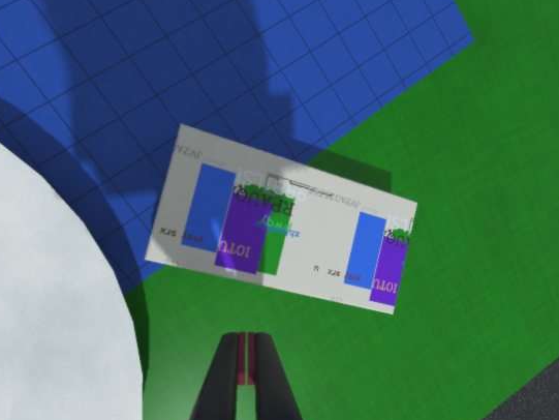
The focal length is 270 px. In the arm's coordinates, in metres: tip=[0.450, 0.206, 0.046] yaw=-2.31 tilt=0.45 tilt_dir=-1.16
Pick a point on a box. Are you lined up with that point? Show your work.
Box: at (279, 223)
Going straight down, the gripper lands at: (234, 312)
Offset right in the image ≈ 0.017 m
Offset up in the image ≈ 0.044 m
Image right, in the arm's axes = (cos(yaw), sin(yaw)) = (cos(-2.31), sin(-2.31)) = (-0.674, -0.739)
Image up, in the arm's axes = (-sin(yaw), cos(yaw)) = (0.739, -0.674)
Move = offset right * image right + offset up * image up = 0.017 * (-0.674, -0.739) + 0.044 * (0.739, -0.674) = (0.021, -0.042) m
Goal = tip + move = (0.450, 0.206) + (0.021, -0.042) = (0.471, 0.164) m
Length of the move = sqrt(0.021^2 + (-0.042)^2) = 0.047 m
Lined up (within 0.02 m)? 0.047 >= 0.02, so no
